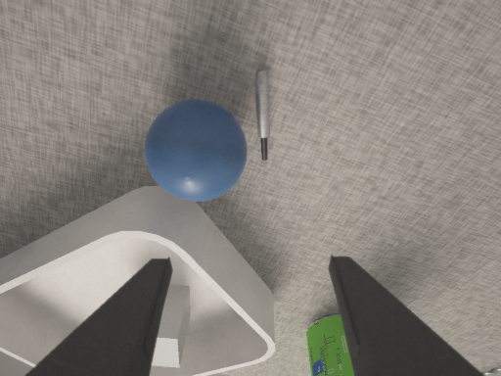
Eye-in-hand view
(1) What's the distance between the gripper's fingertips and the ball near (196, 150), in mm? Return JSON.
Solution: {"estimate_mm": 68}
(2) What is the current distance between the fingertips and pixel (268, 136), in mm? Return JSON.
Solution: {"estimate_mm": 108}
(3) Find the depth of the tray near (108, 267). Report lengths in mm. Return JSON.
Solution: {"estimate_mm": 273}
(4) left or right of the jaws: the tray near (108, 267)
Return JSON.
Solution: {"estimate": "left"}
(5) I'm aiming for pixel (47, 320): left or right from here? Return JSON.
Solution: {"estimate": "left"}
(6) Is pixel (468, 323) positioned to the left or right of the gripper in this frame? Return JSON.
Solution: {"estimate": "right"}
